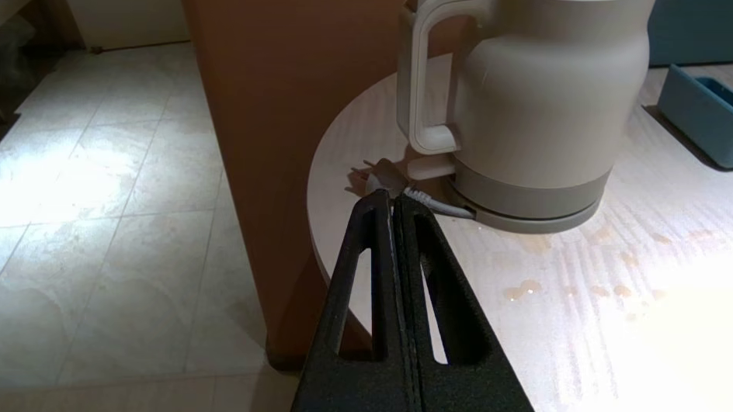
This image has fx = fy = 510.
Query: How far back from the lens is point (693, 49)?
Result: It's 25.7 in away.
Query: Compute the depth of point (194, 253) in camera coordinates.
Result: Roughly 61.7 in from the viewpoint.
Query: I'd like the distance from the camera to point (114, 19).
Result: About 110.3 in from the camera.
